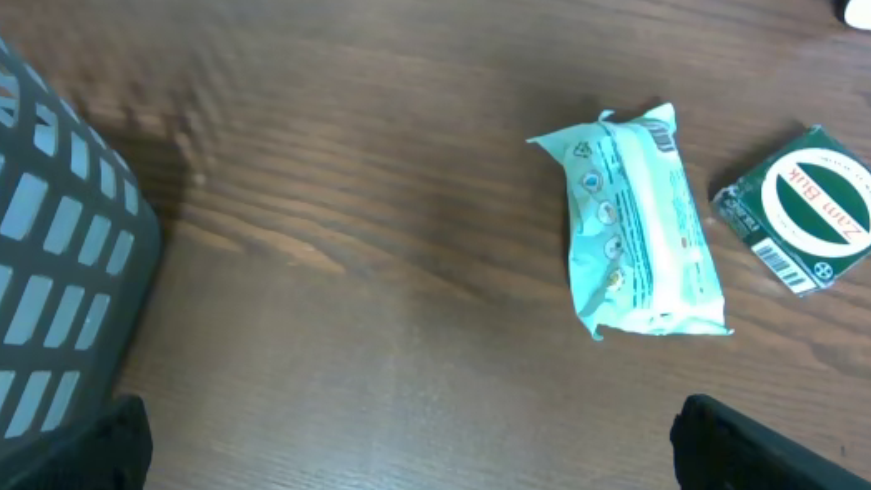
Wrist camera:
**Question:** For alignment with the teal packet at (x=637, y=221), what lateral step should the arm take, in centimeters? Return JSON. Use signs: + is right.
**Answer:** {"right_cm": 10.9}

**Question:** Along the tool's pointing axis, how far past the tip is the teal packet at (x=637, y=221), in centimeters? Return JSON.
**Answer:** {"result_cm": 16.3}

